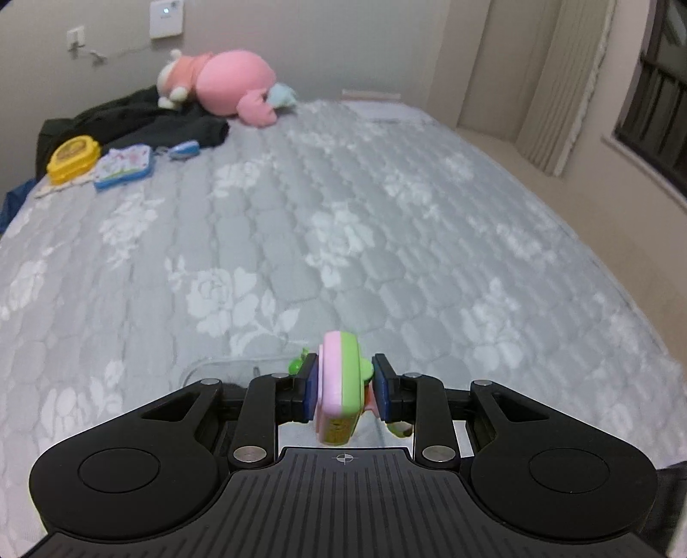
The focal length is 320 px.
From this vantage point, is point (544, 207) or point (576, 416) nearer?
point (576, 416)

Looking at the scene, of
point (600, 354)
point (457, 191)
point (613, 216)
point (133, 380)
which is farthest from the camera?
point (613, 216)

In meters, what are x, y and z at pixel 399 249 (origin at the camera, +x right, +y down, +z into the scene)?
(0.093, -0.058, 0.531)

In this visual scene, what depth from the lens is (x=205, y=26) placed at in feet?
2.634

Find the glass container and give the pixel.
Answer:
[223, 365]

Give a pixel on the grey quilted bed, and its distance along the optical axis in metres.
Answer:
(387, 215), 0.597 metres

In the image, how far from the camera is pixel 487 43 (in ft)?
3.510

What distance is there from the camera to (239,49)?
0.917m

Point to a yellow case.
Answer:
(73,157)

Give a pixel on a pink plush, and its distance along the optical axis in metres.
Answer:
(228, 84), 0.769 metres

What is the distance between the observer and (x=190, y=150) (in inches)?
25.72

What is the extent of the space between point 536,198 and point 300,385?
93.0 centimetres

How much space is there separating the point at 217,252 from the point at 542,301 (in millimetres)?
552

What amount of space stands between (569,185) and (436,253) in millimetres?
1356

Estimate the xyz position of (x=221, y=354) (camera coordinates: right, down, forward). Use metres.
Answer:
(-0.144, 0.083, 0.356)

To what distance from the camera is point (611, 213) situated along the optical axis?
1121 mm

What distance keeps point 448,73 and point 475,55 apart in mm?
184

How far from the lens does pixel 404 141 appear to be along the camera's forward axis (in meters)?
0.903

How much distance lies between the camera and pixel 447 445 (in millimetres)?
64

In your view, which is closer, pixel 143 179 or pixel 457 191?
pixel 143 179

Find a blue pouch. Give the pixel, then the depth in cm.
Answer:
[125, 165], 56.3 cm

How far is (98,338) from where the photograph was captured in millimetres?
329
